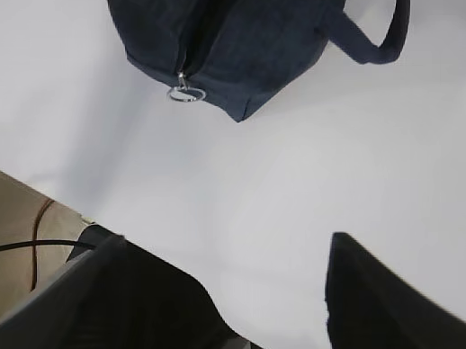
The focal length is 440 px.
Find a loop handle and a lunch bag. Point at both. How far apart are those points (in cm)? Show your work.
Loop handle: pixel (394, 26), depth ≈ 32.8 cm
Lunch bag: pixel (273, 26), depth ≈ 24.0 cm
Gap across the image ≈ 10.2 cm
Depth gap = 32.8 - 24.0 = 8.8 cm
Distance = sqrt(gap across the image^2 + depth gap^2) = sqrt(10.2^2 + 8.8^2) = 13.5 cm
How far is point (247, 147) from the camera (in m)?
0.421
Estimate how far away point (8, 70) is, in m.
0.469
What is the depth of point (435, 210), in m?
0.388
